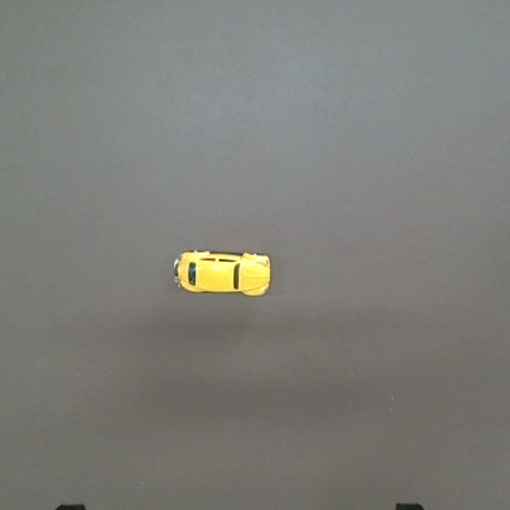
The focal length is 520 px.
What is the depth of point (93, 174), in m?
0.581
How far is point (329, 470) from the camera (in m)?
0.683
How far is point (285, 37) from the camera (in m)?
0.547
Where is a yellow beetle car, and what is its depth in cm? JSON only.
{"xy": [204, 271], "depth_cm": 58.1}
